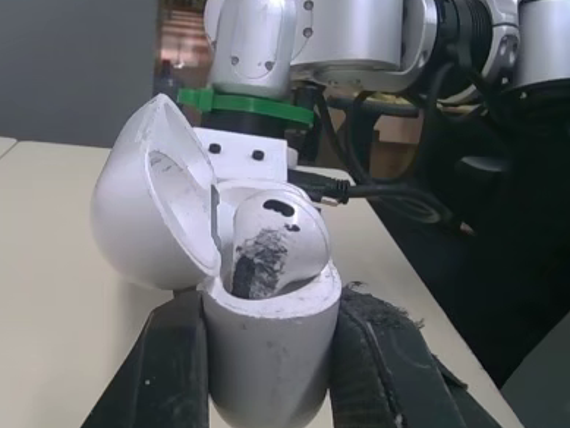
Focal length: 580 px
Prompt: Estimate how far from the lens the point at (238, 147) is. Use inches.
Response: Approximately 10.9 inches.

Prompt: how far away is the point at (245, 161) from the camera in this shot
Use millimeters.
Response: Approximately 276 millimeters.

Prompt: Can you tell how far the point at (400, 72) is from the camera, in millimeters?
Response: Approximately 319 millimeters.

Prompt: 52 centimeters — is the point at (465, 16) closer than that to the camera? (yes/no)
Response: Yes.

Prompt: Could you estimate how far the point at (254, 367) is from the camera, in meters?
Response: Approximately 0.079 meters.

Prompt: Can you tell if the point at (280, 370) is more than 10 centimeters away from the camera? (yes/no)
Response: No.

